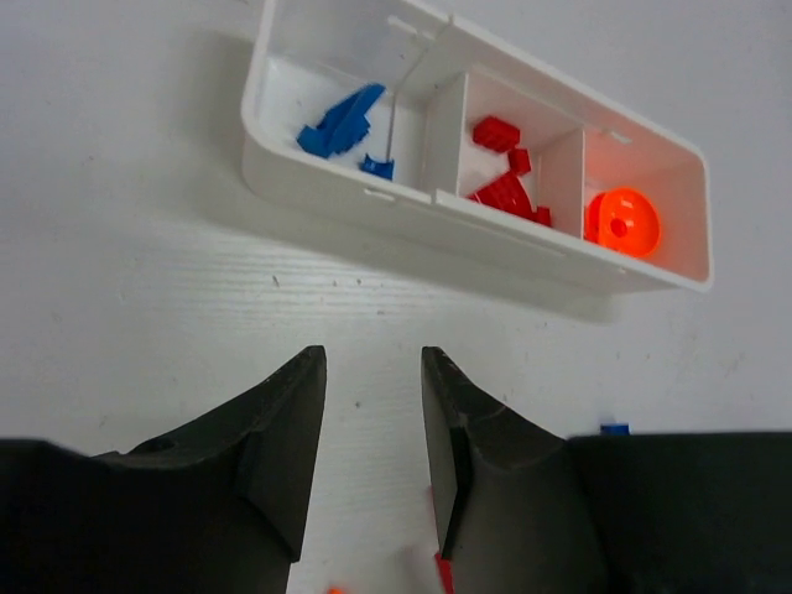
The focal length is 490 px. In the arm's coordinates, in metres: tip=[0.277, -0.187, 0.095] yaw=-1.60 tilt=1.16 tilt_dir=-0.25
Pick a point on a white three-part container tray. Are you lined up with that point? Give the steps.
White three-part container tray: pixel (449, 74)
Spot straight below the gripper: (299, 377)
Error right in the image ≈ 0.063 m
Error up in the image ≈ 0.160 m
Image right, in the arm's axes = (cos(yaw), sin(yaw)) = (cos(-1.60), sin(-1.60)) = (-0.029, -1.000)
Image up, in the arm's axes = (-sin(yaw), cos(yaw)) = (1.000, -0.029)
Move = error right * image right + error up * image up = 0.063 * (-0.029, -1.000) + 0.160 * (1.000, -0.029) = (0.158, -0.068) m
New position = tip + move = (0.277, -0.187) + (0.158, -0.068) = (0.435, -0.255) m
Distance to move = sqrt(0.158^2 + (-0.068)^2) = 0.172 m
Lined up (within 0.02 m)? 0.172 >= 0.02, so no
